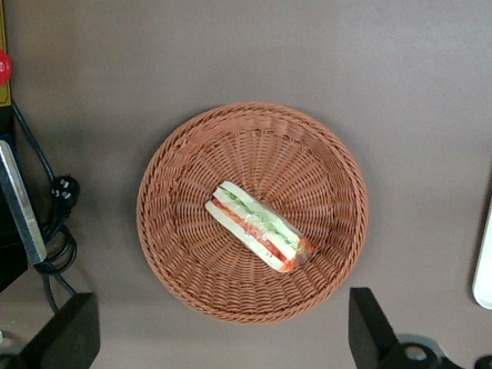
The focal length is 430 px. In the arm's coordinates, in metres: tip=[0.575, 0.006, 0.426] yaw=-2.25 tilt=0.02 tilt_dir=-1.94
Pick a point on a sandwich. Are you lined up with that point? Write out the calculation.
Sandwich: pixel (259, 226)
Going straight down, the gripper lands at: (262, 143)
Error right in the picture ≈ -0.004 m
Error up in the picture ≈ -0.089 m
Picture right, in the arm's axes = (cos(yaw), sin(yaw)) = (cos(-2.25), sin(-2.25)) = (-0.628, -0.778)
Picture up, in the arm's axes = (-sin(yaw), cos(yaw)) = (0.778, -0.628)
Move = error right × picture right + error up × picture up = -0.004 × (-0.628, -0.778) + (-0.089) × (0.778, -0.628) = (-0.067, 0.059) m
New position = tip + move = (0.575, 0.006) + (-0.067, 0.059) = (0.508, 0.065) m
Length of the move = √((-0.067)² + 0.059²) = 0.089 m
Lined up (within 0.02 m)? 0.089 ≥ 0.02, so no
